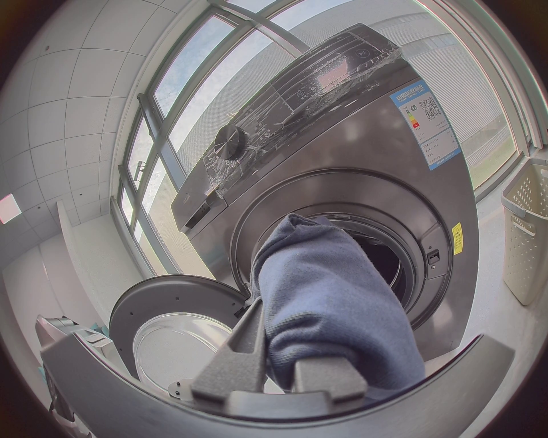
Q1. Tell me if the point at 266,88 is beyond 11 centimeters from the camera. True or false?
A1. true

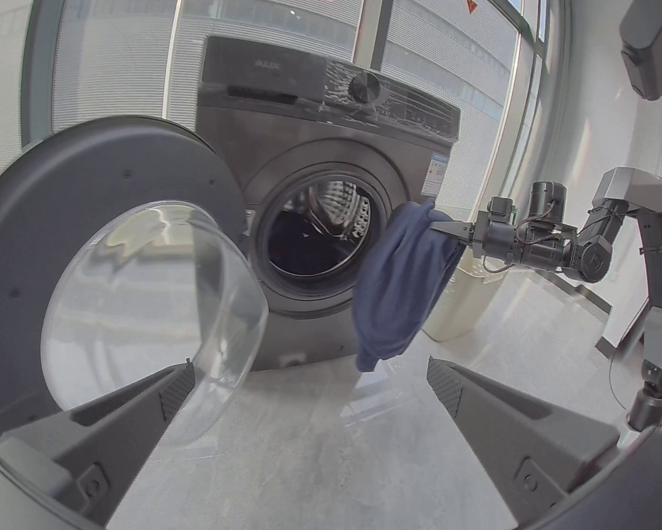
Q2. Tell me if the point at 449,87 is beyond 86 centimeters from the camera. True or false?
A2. true

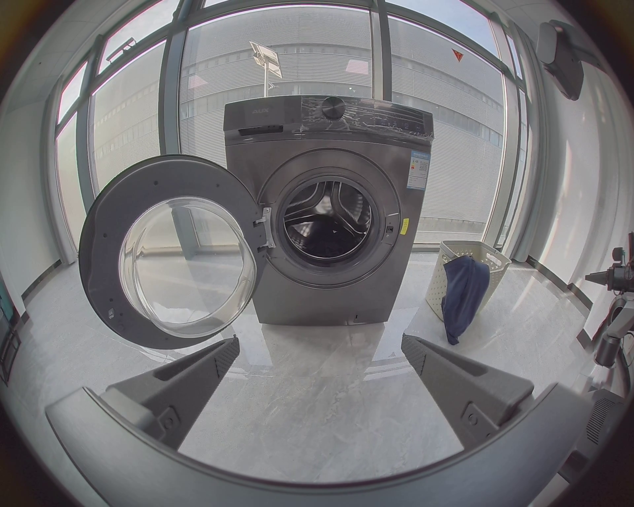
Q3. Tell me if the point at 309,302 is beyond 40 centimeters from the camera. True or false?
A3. true

